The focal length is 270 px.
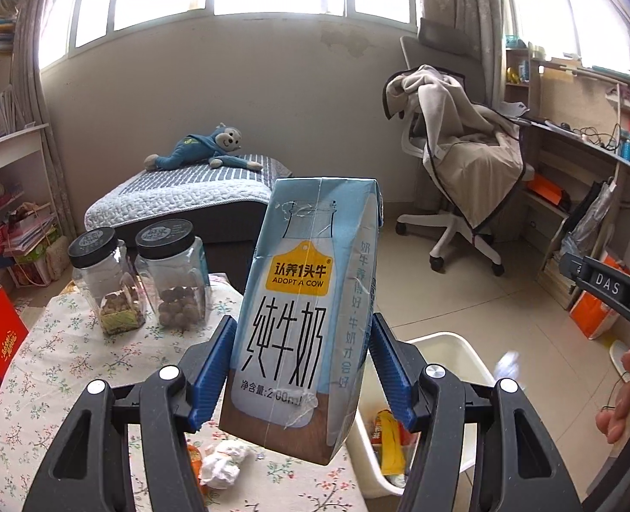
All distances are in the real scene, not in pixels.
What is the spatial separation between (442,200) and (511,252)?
19.53 inches

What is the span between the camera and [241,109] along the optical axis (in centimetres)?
99.8

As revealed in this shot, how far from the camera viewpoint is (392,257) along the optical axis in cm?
108.9

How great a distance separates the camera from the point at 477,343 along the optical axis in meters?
0.69

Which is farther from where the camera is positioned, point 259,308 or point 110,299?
point 110,299

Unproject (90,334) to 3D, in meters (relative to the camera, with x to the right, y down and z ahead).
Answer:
(-0.403, 0.144, 0.335)

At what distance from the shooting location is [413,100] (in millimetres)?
879

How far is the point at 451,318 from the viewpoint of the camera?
2.568 feet

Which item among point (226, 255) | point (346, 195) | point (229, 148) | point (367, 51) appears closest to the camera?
point (346, 195)

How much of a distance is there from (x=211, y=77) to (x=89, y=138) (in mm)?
670

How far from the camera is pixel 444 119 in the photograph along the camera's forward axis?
75.3 cm

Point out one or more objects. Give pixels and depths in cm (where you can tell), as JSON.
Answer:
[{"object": "pale blue milk carton", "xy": [308, 305], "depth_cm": 9.6}, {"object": "orange scrap", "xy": [196, 457], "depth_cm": 21.0}, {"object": "crumpled white tissue", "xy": [222, 465], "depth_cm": 18.9}, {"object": "floral cloth", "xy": [71, 357]}, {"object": "bin", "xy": [446, 340], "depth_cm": 38.8}]

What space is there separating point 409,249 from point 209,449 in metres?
1.10

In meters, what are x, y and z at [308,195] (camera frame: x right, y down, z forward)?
(-0.002, -0.026, 0.112)

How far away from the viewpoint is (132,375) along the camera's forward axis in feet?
0.96

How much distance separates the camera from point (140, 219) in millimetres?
553

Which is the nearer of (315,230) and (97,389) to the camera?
(97,389)

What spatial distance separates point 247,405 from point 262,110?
1.18 m
